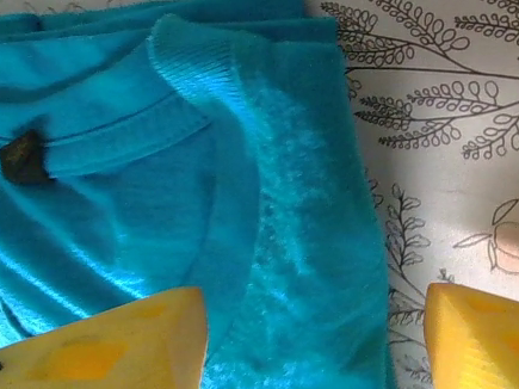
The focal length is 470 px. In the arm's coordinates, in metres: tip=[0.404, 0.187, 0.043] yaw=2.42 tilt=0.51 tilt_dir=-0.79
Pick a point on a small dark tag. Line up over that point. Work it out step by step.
Small dark tag: at (23, 155)
Where the gripper would land: (324, 297)
Offset right in the picture: about -0.094 m
Offset up in the picture: about 0.013 m
Picture right, in the arm's axes = (cos(yaw), sin(yaw)) = (cos(2.42), sin(2.42)) = (-0.751, 0.661)
Picture up, in the arm's axes = (-sin(yaw), cos(yaw)) = (-0.661, -0.751)
Move = offset right * picture right + offset up * picture up = -0.094 * (-0.751, 0.661) + 0.013 * (-0.661, -0.751) = (0.062, -0.072) m
New position = tip + move = (0.404, 0.187) + (0.062, -0.072) = (0.466, 0.115) m
Length of the move = sqrt(0.062^2 + (-0.072)^2) = 0.095 m
Lined up before moving (within 0.02 m)? 0.095 >= 0.02, so no
